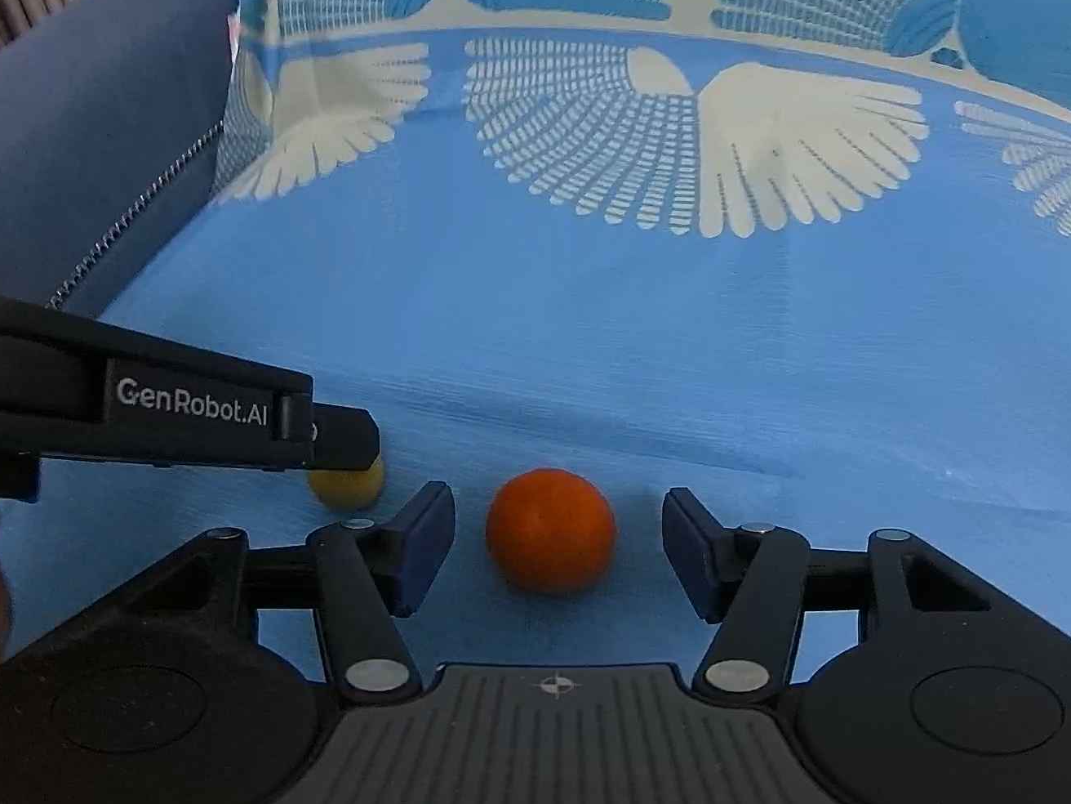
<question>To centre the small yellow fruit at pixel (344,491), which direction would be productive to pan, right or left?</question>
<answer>Left</answer>
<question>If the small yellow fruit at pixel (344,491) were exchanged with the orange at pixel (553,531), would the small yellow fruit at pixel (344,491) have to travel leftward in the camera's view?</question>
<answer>No</answer>
